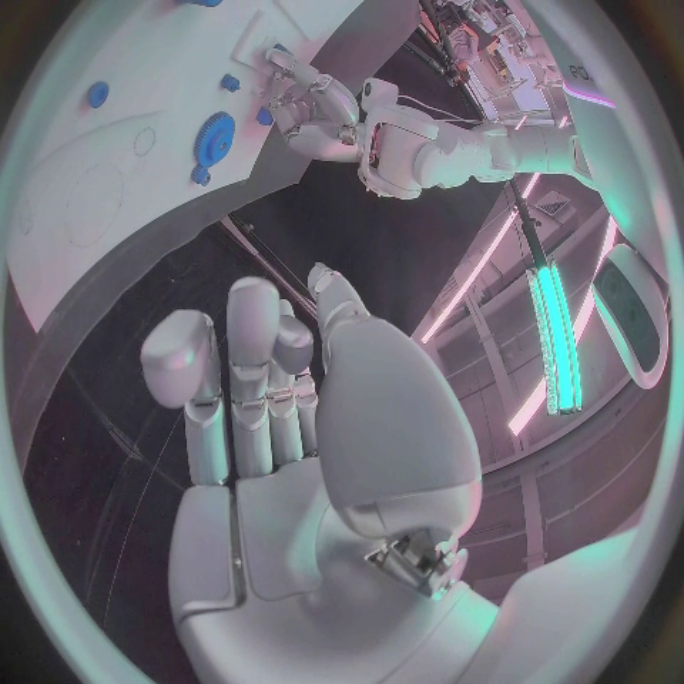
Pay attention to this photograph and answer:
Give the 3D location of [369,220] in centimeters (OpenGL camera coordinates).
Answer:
(22.1, 61.8, -112.1)

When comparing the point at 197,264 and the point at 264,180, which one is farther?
the point at 197,264

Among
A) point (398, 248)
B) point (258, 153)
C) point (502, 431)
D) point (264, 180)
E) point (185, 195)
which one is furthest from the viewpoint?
point (502, 431)

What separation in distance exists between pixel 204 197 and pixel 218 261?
0.543 metres

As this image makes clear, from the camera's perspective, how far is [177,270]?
1.860 ft

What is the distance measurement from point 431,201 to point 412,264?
383 millimetres

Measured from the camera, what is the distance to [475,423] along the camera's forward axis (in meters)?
2.045

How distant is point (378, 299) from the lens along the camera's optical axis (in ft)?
4.495

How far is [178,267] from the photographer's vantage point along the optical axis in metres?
0.572

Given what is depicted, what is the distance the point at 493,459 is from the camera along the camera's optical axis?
1619 millimetres

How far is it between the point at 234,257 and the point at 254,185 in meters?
0.439

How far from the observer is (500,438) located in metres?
1.682

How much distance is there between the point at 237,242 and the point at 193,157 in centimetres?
68.1

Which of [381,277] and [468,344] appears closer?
[381,277]

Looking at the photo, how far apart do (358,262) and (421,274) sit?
1.588 feet

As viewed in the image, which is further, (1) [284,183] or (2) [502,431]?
(2) [502,431]

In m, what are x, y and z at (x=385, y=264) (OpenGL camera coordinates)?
(0.347, 0.425, -1.259)

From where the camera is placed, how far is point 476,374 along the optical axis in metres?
2.334

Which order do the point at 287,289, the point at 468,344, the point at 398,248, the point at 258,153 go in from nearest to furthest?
the point at 258,153, the point at 287,289, the point at 398,248, the point at 468,344

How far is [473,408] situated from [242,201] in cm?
297.3

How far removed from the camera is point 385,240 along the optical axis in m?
1.186

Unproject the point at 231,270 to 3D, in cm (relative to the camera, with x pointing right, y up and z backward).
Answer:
(-44.2, 24.4, -73.1)

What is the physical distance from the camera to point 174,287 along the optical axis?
1.827 ft
